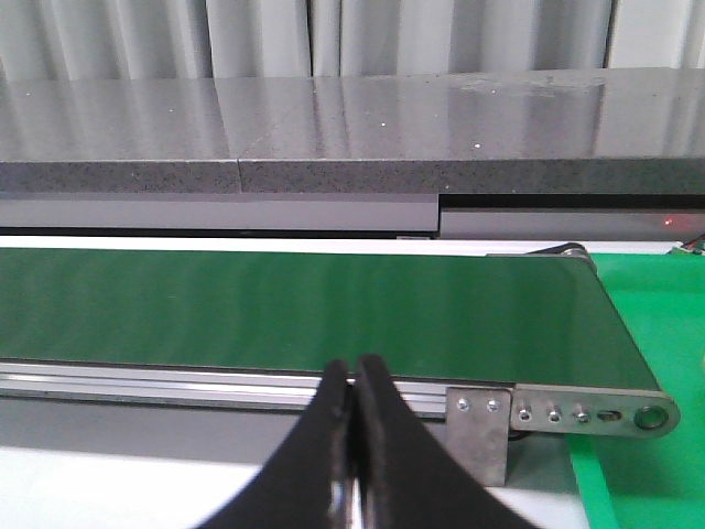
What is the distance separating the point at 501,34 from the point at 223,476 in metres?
1.014

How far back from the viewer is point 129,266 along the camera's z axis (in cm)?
43.3

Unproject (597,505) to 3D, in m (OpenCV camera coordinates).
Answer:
(0.123, 0.125, 0.270)

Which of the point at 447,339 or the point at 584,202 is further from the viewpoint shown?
the point at 584,202

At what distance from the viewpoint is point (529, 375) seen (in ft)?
0.966

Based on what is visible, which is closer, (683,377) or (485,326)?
(485,326)

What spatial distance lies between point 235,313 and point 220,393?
6.3 centimetres

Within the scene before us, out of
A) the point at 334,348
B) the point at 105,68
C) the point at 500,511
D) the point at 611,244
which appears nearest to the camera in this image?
the point at 500,511

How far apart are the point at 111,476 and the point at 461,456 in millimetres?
211

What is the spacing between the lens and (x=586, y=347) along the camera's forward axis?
31.5 centimetres

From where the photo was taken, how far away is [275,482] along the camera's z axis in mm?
71

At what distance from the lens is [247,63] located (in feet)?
3.756

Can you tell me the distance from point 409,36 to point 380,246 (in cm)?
64.4

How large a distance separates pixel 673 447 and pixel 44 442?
1.312 ft

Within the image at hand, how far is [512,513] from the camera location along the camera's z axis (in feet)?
0.208

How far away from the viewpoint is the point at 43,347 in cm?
33.8

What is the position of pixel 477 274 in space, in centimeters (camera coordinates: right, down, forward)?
(9.4, 1.7, 39.6)

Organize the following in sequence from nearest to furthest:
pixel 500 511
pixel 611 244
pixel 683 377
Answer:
pixel 500 511 < pixel 683 377 < pixel 611 244

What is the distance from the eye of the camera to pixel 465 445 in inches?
12.06

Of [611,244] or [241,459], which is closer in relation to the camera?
[241,459]

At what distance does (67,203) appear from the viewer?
0.654 metres

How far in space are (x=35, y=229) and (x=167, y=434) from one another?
0.436 m

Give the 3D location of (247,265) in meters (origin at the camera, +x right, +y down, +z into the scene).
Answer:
(-0.080, 0.010, 0.426)
